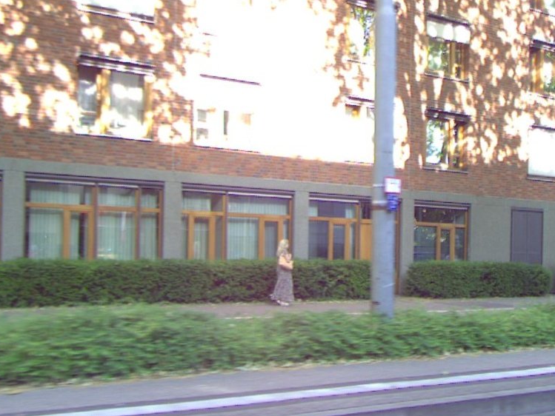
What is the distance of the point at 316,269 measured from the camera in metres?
20.3

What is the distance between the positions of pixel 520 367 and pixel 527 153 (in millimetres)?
21112

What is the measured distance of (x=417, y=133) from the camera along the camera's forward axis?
24.4m

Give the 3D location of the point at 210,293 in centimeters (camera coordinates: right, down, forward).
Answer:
(-169, 208, 1830)

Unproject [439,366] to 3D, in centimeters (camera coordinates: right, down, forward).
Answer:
(166, 155, 735)

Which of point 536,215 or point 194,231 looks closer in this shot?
point 194,231

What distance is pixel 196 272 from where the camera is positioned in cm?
1811

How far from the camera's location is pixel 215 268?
1829 centimetres

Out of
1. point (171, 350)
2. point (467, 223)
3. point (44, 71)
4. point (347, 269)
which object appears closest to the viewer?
point (171, 350)

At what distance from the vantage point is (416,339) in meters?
8.82

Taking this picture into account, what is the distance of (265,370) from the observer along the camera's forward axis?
23.5 ft

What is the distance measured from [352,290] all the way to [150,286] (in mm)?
5973

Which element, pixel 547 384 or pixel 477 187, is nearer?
pixel 547 384

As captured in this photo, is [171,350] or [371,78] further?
[371,78]

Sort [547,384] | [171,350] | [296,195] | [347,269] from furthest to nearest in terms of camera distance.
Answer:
[296,195], [347,269], [171,350], [547,384]

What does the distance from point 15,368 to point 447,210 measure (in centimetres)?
2141

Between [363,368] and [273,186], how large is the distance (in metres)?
14.1

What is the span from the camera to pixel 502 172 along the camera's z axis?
2637 centimetres

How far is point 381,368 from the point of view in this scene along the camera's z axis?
7.17m

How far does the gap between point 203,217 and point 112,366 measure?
45.2 feet

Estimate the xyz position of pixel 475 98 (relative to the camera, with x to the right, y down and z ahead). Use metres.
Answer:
(6.96, -3.68, 25.81)

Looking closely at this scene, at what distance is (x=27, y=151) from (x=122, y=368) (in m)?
12.1

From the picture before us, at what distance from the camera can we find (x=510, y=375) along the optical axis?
22.5ft
